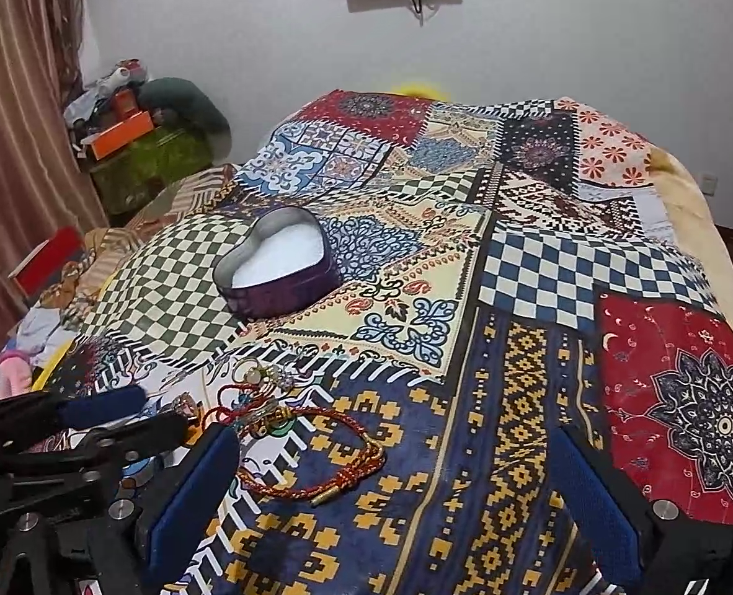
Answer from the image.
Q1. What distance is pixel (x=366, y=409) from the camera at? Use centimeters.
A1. About 18 centimeters from the camera.

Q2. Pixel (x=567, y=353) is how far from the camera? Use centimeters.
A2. Pixel (x=567, y=353) sits about 21 centimeters away.

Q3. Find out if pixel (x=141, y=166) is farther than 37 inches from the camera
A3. Yes.

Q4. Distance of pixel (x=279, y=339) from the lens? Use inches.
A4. Approximately 9 inches.

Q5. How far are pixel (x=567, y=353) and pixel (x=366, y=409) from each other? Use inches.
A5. Approximately 5 inches.

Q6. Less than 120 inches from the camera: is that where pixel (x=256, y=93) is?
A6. Yes.

